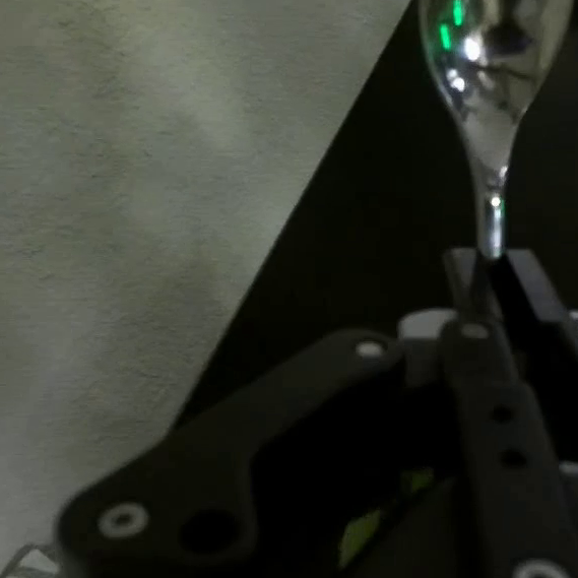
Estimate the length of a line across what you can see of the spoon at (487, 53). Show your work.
Actual span ≈ 3.0 cm
Edge pixels: (423, 41), (550, 66)
Span in pixels = √((550 - 423)² + (66 - 41)²) = 129 px
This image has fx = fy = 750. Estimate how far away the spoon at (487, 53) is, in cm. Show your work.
Depth = focal length × actual span / span in pixels = 750 × 3.0 / 129 = 17.4 cm
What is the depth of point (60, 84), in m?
0.353
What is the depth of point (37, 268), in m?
0.341
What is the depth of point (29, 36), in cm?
34.0
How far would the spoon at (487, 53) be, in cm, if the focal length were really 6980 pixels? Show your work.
Depth = focal length × actual span / span in pixels = 6980 × 3.0 / 129 = 162.3 cm
